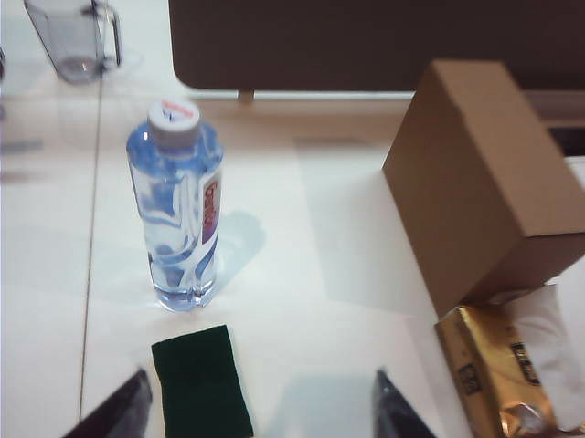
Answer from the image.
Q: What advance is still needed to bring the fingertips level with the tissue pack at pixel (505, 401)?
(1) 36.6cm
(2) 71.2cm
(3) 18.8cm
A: 3
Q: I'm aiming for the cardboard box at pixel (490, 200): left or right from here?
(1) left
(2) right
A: 2
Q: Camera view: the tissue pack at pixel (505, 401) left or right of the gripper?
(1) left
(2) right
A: 2
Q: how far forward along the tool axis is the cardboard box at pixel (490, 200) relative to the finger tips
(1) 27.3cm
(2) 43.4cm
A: 1
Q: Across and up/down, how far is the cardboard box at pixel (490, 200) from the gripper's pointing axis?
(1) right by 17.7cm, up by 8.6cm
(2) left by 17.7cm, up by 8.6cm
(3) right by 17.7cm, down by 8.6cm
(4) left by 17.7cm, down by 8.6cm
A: 3
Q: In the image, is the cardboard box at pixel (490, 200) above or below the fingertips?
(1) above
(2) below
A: 1
